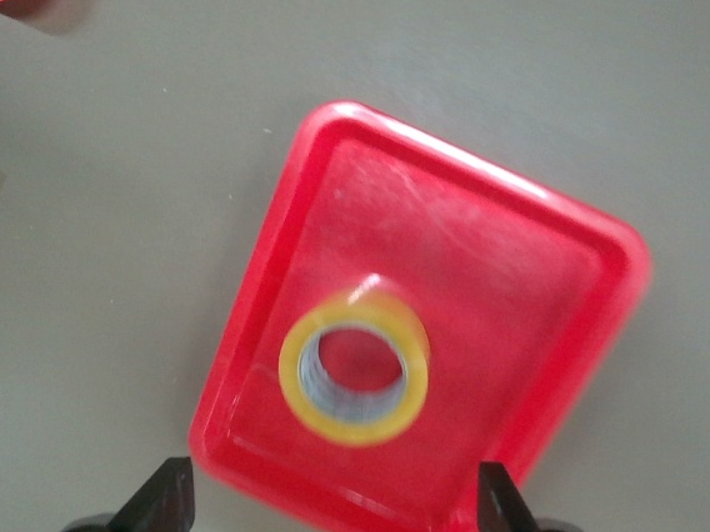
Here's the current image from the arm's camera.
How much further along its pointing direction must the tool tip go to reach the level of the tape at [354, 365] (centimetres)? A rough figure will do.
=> 24
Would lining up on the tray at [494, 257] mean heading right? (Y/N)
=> Y
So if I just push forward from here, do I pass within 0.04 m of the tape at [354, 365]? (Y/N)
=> Y
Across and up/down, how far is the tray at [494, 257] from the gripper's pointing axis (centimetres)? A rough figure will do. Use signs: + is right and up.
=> (11, 7)
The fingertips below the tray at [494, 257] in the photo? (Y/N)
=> Y
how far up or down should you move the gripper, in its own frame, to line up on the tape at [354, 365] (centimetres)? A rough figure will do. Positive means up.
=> -3
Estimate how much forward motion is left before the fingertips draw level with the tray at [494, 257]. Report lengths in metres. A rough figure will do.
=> 0.21
